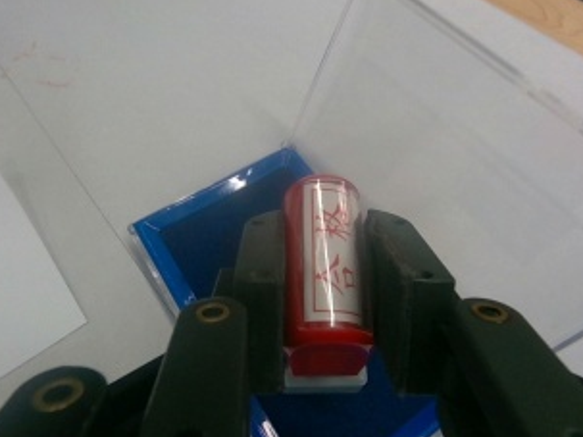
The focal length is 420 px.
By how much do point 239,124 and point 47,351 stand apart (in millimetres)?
144

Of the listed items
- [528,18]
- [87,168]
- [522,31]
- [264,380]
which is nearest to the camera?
[264,380]

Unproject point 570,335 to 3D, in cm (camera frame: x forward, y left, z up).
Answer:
(17.5, -11.7, -5.0)

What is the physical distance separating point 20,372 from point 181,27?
0.737ft

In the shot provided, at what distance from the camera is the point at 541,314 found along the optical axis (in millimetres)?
180

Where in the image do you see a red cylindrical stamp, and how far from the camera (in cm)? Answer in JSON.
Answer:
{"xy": [324, 255], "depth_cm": 9.0}

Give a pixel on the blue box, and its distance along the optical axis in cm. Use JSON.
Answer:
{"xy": [199, 231], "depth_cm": 17.9}

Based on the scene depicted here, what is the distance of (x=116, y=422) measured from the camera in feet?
0.203

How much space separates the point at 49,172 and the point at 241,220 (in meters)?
0.111

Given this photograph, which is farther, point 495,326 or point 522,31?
point 522,31

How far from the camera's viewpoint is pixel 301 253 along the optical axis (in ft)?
0.301

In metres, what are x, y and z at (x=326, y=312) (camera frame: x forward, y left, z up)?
(0.085, -0.007, -0.019)

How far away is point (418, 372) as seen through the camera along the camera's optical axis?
7.5 centimetres

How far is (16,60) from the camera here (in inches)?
10.19

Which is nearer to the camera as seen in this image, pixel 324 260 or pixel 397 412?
pixel 324 260

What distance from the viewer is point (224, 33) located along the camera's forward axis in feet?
0.911

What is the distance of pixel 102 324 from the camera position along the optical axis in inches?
6.80

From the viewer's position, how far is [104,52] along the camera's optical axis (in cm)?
26.5

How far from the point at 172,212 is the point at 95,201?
5.1 cm
